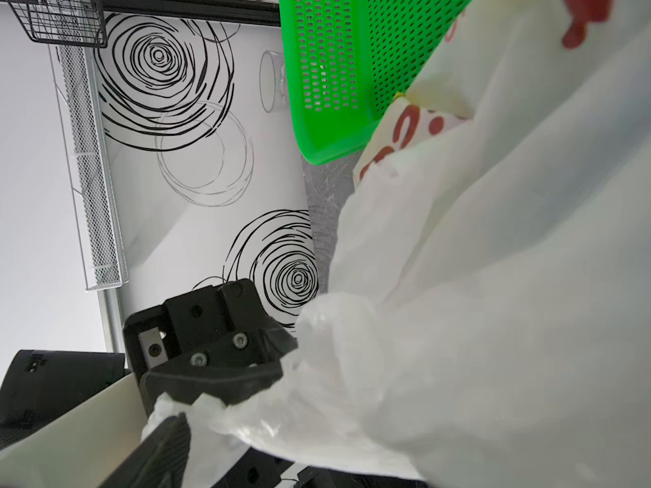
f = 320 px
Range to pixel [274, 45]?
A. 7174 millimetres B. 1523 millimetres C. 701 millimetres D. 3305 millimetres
C.
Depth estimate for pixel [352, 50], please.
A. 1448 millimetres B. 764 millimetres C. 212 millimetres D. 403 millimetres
D.
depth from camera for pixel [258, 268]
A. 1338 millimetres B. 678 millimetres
B.
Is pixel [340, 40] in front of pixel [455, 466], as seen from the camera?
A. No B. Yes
A.
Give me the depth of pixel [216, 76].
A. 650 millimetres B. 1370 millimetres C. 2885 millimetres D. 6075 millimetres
A.
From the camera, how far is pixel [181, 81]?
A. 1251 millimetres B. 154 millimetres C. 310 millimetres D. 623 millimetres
D.
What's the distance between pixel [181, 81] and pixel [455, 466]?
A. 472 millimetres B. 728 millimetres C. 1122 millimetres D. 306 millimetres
B.
